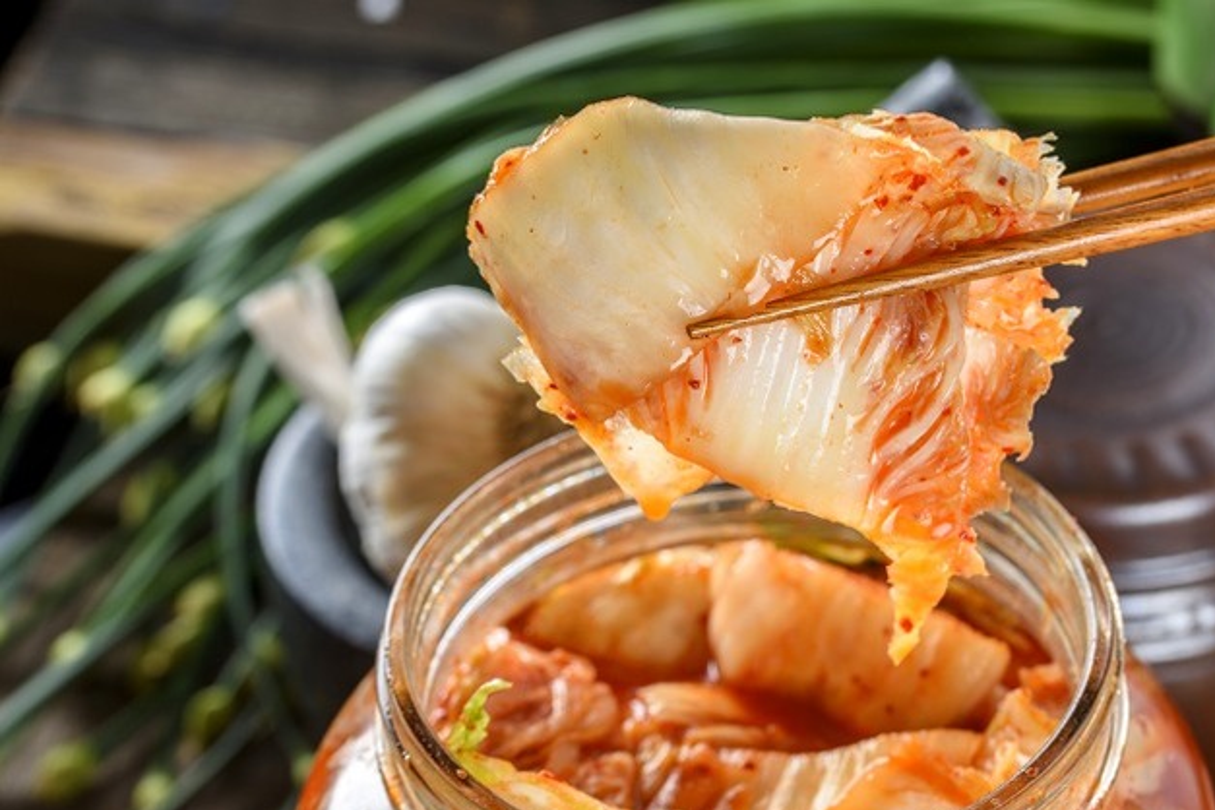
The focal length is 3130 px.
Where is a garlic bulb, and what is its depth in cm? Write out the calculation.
Pixel: (431, 415)
Edge pixels: (373, 562), (481, 291)
Size in pixels = √((481 − 373)² + (562 − 291)²) = 292 px
True size ≈ 4.6 cm
Depth = focal length × true size / size in pixels = 3130 × 4.6 / 292 = 49.3 cm
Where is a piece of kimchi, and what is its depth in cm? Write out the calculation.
Pixel: (807, 378)
Edge pixels: (481, 198), (1028, 407)
Size in pixels = √((1028 − 481)² + (407 − 198)²) = 586 px
True size ≈ 6.6 cm
Depth = focal length × true size / size in pixels = 3130 × 6.6 / 586 = 35.3 cm
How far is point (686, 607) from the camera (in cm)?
40.0
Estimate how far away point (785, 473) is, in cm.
35.8
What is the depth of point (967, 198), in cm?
34.7
